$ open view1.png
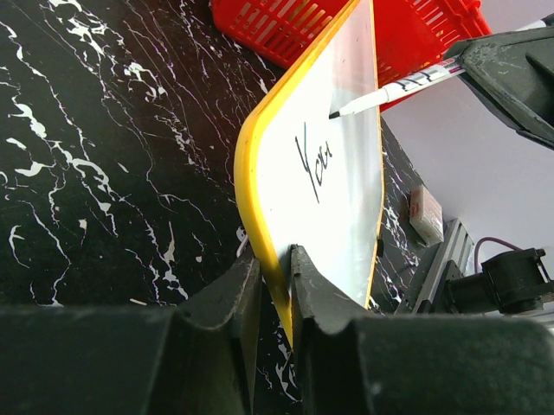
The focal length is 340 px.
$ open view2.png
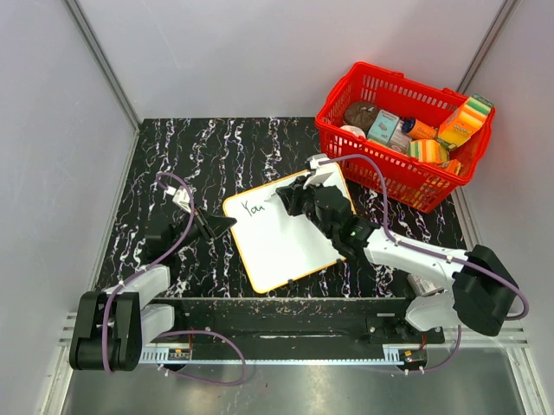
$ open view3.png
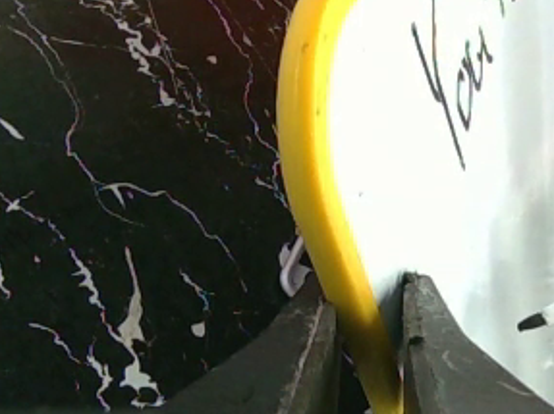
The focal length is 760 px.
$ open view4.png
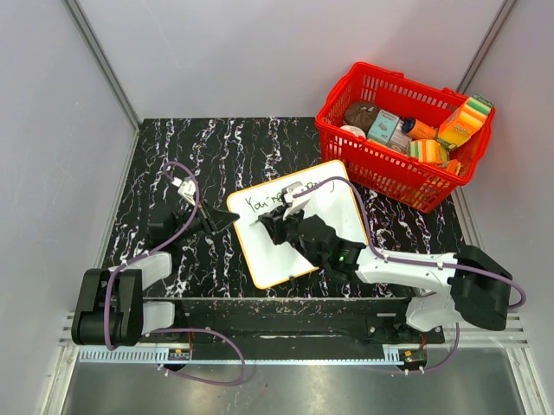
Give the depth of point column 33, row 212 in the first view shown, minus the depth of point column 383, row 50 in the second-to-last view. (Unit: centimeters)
8.1 cm
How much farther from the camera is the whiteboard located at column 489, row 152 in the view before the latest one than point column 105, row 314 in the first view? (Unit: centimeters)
16.6 cm
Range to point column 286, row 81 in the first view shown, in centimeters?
13.6 cm
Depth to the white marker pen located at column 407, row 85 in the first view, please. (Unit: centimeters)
19.3 cm
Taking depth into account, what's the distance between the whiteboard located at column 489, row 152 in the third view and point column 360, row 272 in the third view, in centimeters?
9.2 cm
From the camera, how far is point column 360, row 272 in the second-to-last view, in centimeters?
12.3 cm
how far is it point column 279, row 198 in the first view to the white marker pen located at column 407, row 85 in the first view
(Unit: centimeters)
11.8 cm
